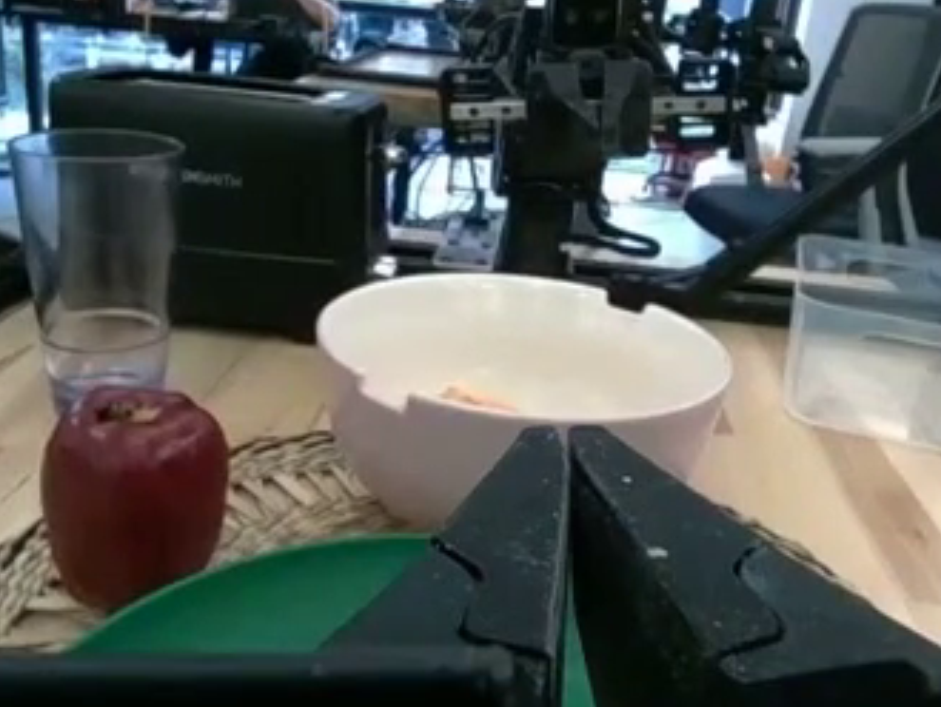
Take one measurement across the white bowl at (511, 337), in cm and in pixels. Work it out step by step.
Physical size ≈ 18.3 cm
Opposite edges: (331, 419), (717, 344)
Size in the image = √((717 - 331)² + (419 - 344)²) = 393 px
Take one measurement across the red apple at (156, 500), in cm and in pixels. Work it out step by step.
Physical size ≈ 6.2 cm
Opposite edges: (44, 500), (223, 500)
Size in the image = 223 - 44 = 179 px
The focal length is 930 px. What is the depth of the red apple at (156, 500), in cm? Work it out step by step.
Distance from the camera = focal length × physical size / size in the image = 930 × 6.2 / 179 = 32.2 cm
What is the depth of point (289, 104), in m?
0.609
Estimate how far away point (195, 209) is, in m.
0.617
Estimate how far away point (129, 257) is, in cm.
47.6
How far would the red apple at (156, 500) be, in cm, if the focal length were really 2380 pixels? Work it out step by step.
Distance from the camera = focal length × physical size / size in the image = 2380 × 6.2 / 179 = 82.4 cm
